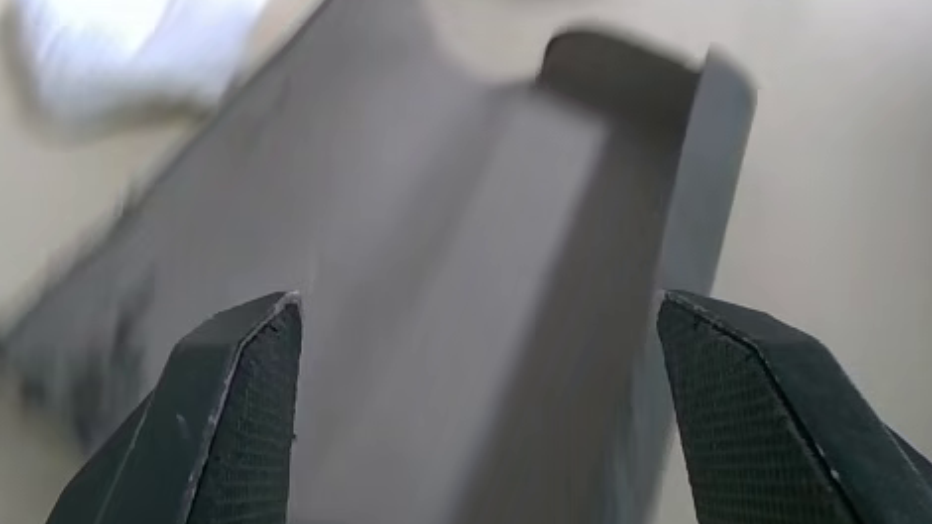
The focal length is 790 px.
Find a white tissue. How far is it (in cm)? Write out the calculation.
Position in the image: (119, 28)
Edges: (17, 27), (264, 2)
Apparent size = √((264 − 17)² + (27 − 2)²) = 248 px
Actual size ≈ 7.3 cm
Depth = focal length × actual size / apparent size = 790 × 7.3 / 248 = 23.3 cm
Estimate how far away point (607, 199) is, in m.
0.193
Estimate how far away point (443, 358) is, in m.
0.165
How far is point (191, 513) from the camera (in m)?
0.061
